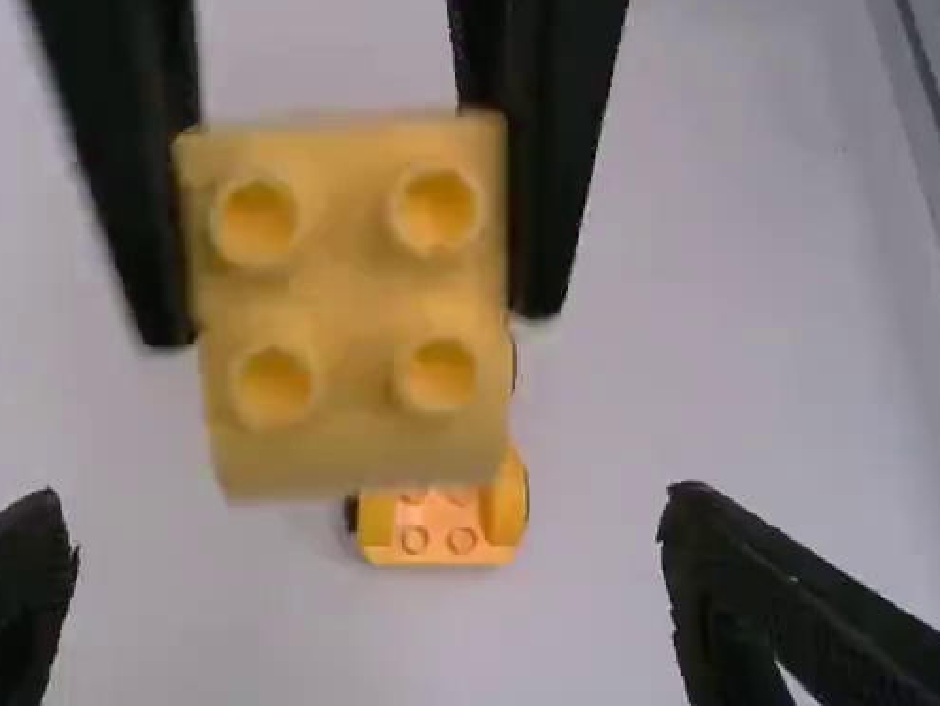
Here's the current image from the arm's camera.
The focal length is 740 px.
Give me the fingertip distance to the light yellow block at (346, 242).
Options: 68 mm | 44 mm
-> 44 mm
